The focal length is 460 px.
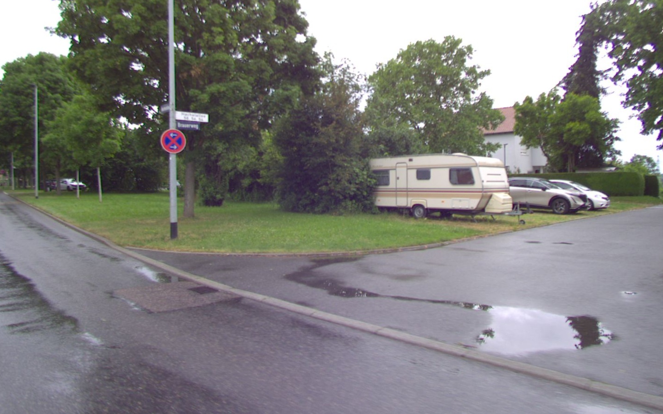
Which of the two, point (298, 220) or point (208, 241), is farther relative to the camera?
point (298, 220)

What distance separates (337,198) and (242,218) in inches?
150

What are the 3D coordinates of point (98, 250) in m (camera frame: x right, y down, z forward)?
(-5.74, 1.03, 11.65)

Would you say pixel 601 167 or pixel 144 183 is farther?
pixel 144 183

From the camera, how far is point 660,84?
2971cm

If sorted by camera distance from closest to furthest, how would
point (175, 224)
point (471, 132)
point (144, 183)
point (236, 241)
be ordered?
point (236, 241), point (175, 224), point (471, 132), point (144, 183)

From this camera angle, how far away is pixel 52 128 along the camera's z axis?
33.6 m

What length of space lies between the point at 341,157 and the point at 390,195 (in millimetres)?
2512

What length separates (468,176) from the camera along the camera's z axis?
1605 centimetres

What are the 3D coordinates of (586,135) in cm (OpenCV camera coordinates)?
(1791, -484, 3173)

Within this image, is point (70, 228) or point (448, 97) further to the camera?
point (448, 97)

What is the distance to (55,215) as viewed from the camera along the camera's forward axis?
70.4 ft

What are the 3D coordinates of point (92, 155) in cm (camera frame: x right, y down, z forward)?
(-1720, -362, 3379)

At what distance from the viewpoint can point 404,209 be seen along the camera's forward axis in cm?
1834

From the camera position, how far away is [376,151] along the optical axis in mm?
19864

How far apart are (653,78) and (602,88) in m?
6.65

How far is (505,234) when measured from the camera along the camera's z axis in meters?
13.5

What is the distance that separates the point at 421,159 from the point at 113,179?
132 feet

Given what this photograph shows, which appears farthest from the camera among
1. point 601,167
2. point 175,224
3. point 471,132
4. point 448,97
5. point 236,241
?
point 601,167

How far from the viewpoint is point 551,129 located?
3379 cm

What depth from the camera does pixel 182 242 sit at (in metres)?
11.3

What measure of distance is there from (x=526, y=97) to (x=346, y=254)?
1215 inches

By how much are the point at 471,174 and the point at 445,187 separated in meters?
1.08
